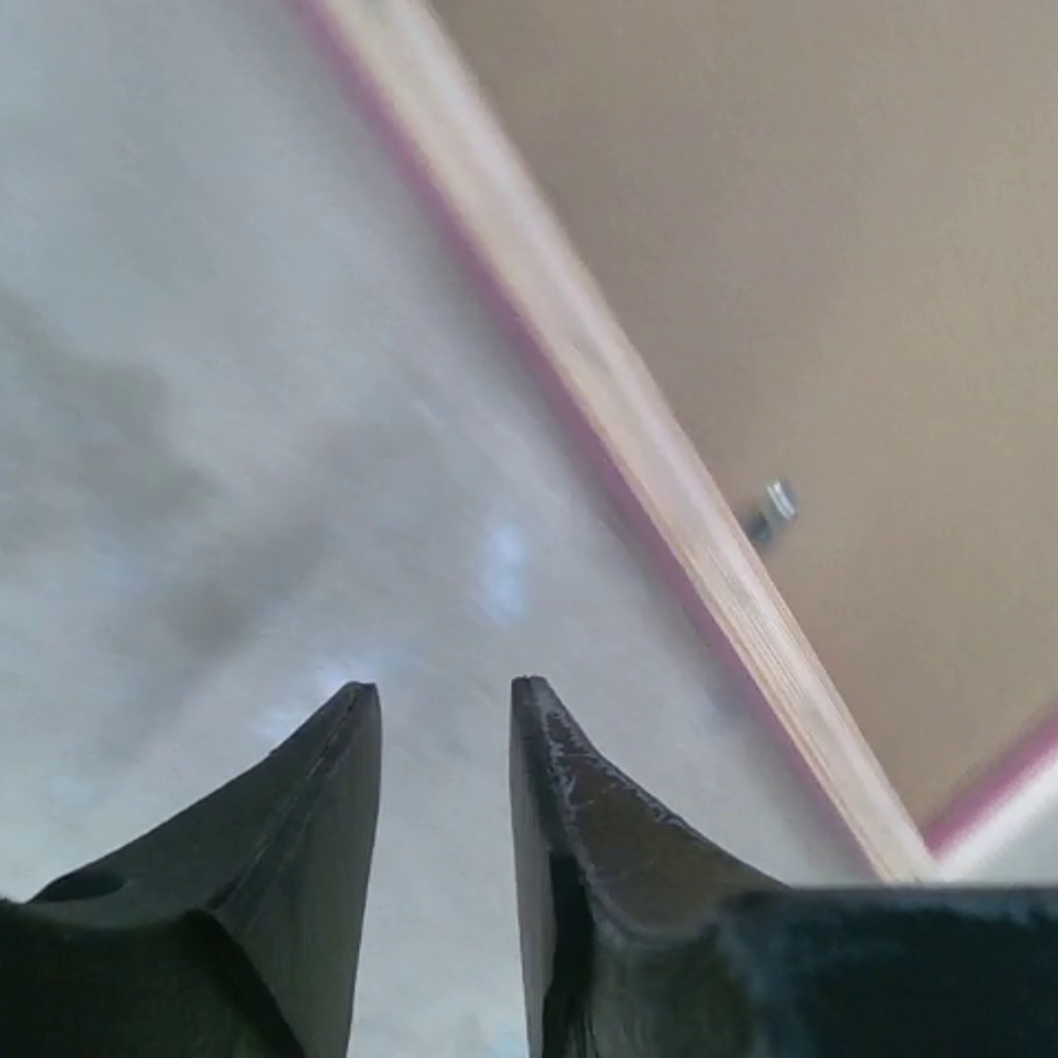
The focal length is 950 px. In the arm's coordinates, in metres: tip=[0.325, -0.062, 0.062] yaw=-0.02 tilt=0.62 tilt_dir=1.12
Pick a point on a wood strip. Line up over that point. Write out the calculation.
Wood strip: at (556, 298)
Where the gripper would land: (384, 591)
Error right in the picture ≈ 0.036 m
Error up in the picture ≈ 0.060 m
Picture right, in the arm's axes = (cos(yaw), sin(yaw)) = (cos(-0.02), sin(-0.02)) = (1.000, -0.020)
Picture up, in the arm's axes = (-sin(yaw), cos(yaw)) = (0.020, 1.000)
Move = error right × picture right + error up × picture up = 0.036 × (1.000, -0.020) + 0.060 × (0.020, 1.000) = (0.037, 0.059) m
New position = tip + move = (0.325, -0.062) + (0.037, 0.059) = (0.362, -0.003) m
Length of the move = √(0.037² + 0.059²) = 0.070 m
Lined up before moving (within 0.02 m)? 0.070 ≥ 0.02, so no
